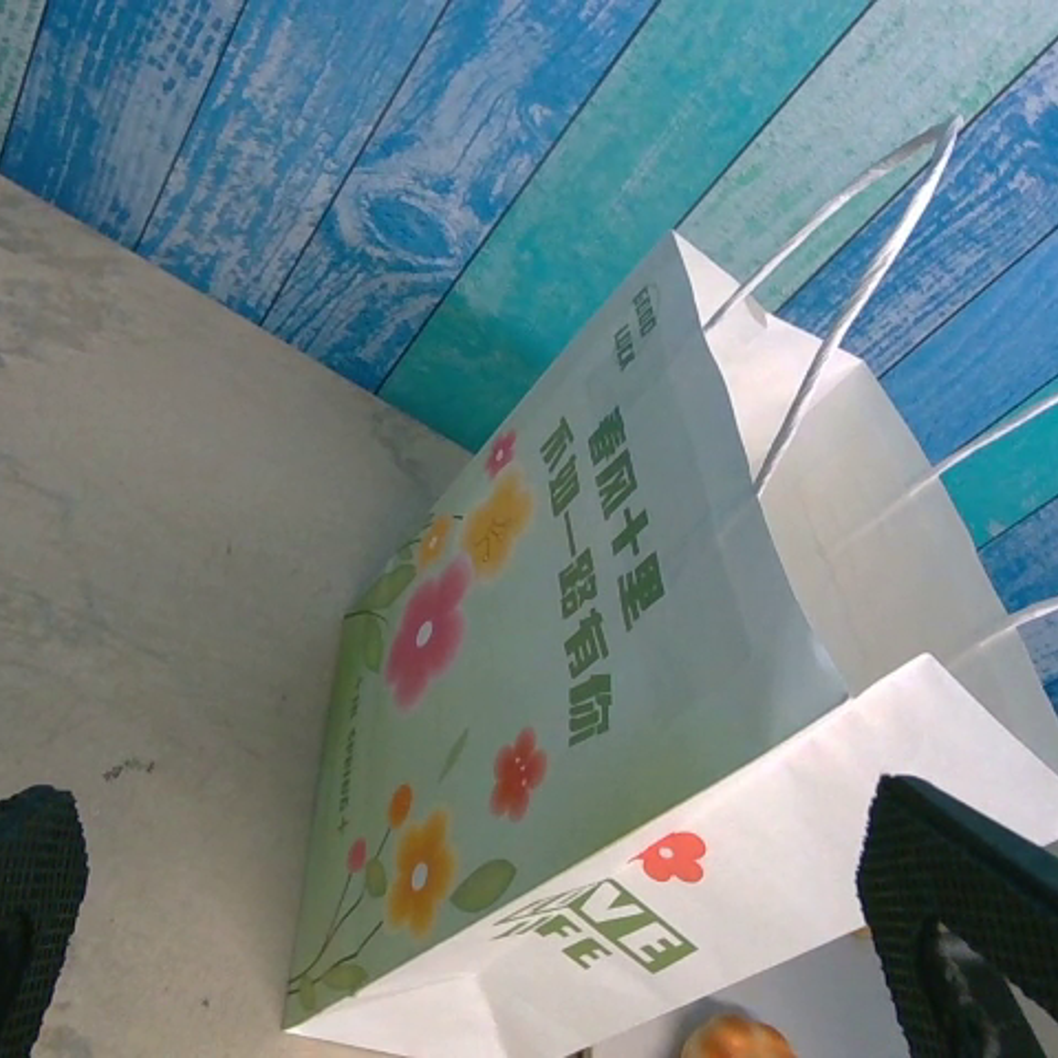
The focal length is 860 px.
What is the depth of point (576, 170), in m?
0.534
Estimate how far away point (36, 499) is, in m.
0.407
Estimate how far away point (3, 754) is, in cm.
33.0
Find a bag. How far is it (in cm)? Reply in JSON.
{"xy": [631, 688], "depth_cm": 23.4}
